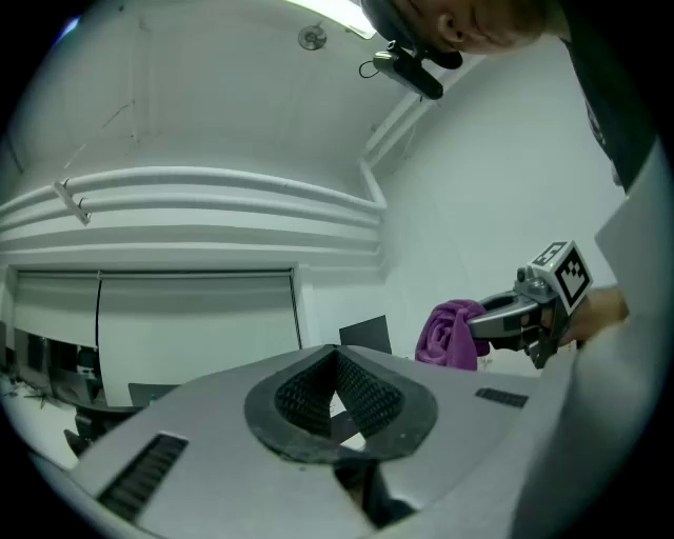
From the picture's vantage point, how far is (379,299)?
165.0 cm

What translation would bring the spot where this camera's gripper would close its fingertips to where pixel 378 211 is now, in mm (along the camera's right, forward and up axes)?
(343, 1096, 510)

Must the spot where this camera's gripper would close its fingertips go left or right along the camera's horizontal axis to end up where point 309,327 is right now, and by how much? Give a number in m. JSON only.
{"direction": "left", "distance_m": 0.200}

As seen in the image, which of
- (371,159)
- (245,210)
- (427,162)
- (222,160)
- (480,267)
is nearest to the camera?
(245,210)

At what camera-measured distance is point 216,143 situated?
1.222 meters

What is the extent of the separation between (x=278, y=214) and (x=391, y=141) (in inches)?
61.39

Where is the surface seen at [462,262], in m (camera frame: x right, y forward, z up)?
(1.097, 1.145, 0.045)

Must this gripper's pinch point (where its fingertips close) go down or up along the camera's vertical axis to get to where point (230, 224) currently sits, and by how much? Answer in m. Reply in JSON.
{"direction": "up", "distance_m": 0.362}

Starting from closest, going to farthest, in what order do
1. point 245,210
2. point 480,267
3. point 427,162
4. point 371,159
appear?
point 245,210, point 480,267, point 427,162, point 371,159

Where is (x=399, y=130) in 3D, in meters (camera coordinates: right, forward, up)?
(0.713, 1.346, 1.520)

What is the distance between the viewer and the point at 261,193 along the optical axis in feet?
4.288

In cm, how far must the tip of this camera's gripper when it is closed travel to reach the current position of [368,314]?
148.0

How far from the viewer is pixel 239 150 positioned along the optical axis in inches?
53.38

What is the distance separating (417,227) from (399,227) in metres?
0.223

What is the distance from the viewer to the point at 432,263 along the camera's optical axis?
4.548ft

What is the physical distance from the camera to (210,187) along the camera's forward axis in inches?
41.82

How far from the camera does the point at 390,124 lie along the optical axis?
1.315m

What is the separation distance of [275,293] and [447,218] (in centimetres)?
169.2

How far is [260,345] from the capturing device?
1.100 metres

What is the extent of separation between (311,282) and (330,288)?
188 millimetres

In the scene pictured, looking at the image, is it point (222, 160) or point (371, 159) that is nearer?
point (222, 160)

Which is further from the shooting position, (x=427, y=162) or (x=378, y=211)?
(x=427, y=162)

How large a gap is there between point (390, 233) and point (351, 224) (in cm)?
70.4

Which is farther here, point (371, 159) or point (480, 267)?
point (371, 159)

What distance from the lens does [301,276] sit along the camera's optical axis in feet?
4.173

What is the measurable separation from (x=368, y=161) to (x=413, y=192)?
0.703m

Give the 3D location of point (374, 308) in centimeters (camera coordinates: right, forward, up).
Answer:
(40.4, 156.2, -41.9)
